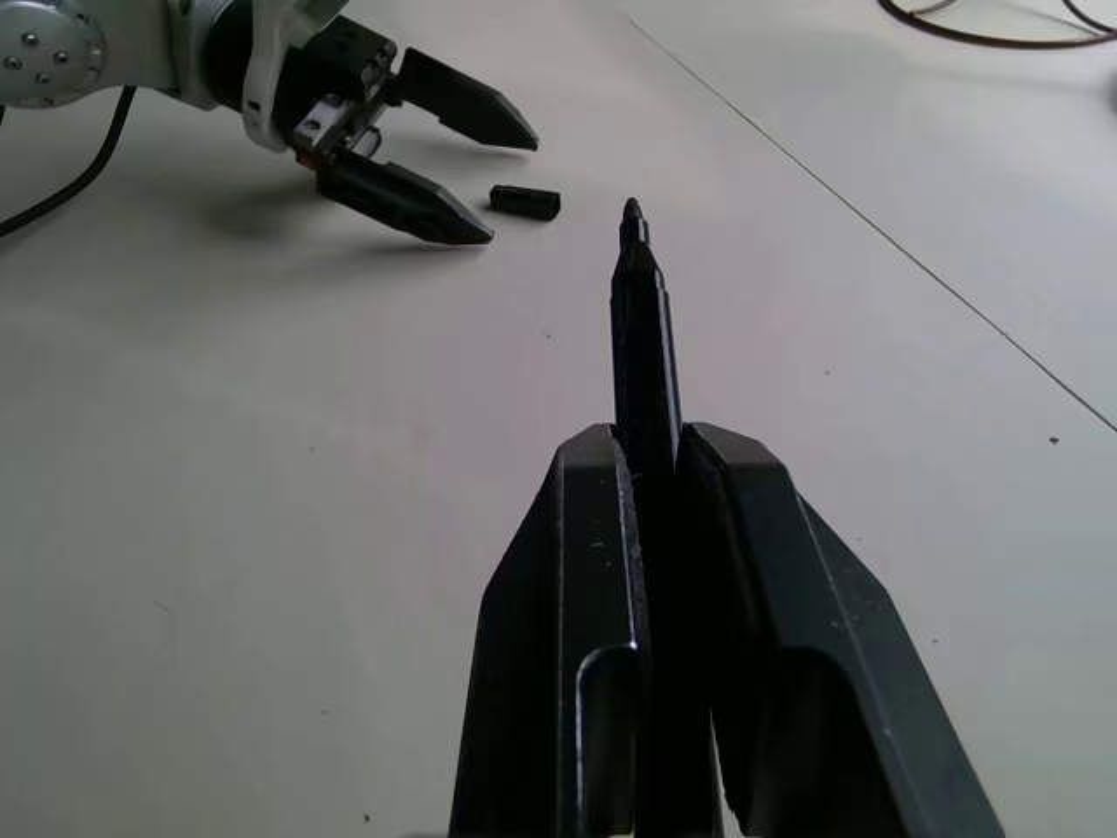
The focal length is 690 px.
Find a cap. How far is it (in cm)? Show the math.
Location: (526, 203)
Edge pixels: (489, 198), (559, 208)
Size in the image = sqrt((559 - 489)^2 + (208 - 198)^2) = 71 px
True size: about 3.3 cm
Depth = focal length * true size / size in the image = 690 * 3.3 / 71 = 32.1 cm
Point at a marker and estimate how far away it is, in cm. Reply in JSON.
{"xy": [643, 323], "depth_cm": 10.1}
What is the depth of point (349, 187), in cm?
28.3
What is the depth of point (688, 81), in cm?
38.8
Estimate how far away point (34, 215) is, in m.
0.307
